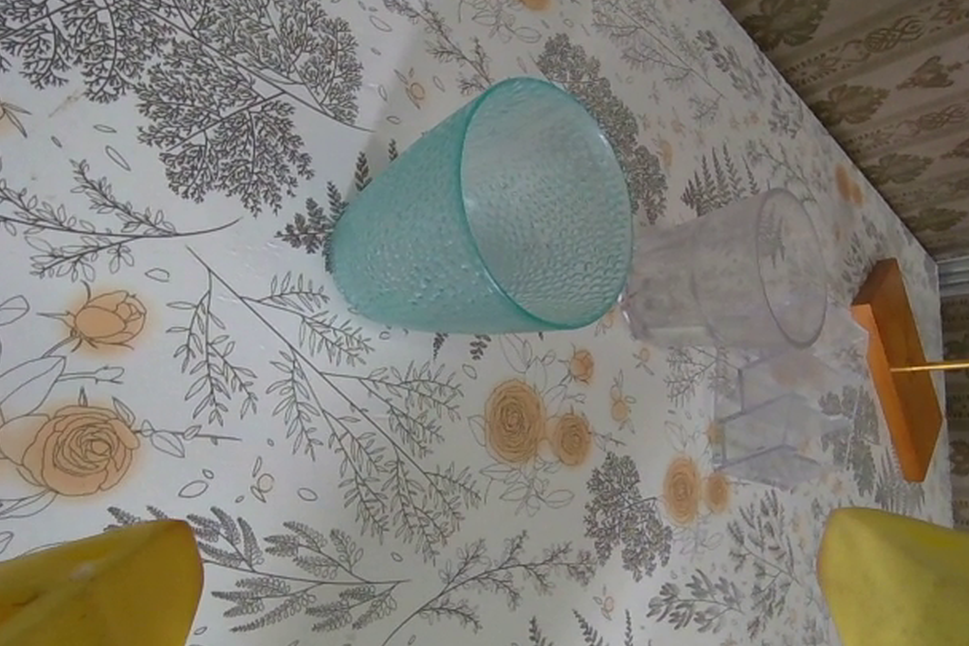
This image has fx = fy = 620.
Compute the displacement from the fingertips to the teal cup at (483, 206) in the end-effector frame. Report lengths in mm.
left by 8 / up by 3 / forward by 177
